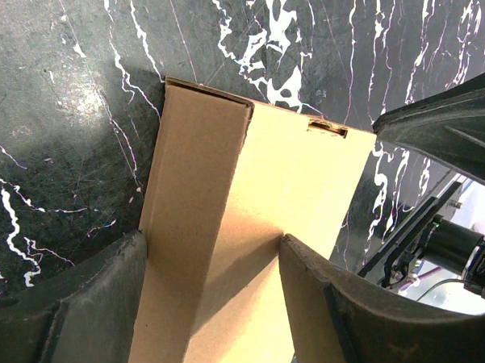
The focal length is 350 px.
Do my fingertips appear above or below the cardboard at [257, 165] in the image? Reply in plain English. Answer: The fingertips appear below the cardboard at [257, 165] in the image.
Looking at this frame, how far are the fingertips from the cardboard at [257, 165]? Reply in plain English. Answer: 4.7 cm away.
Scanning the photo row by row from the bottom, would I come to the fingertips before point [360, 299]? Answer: No.
